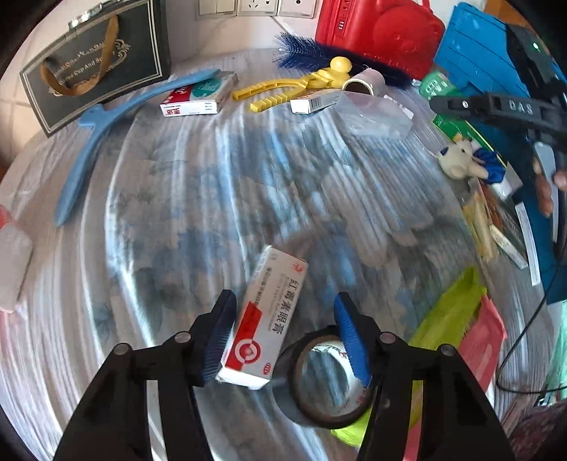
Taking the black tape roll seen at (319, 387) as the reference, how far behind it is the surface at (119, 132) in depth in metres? 0.069
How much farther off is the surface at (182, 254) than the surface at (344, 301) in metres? 0.028
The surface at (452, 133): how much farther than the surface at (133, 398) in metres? 0.209
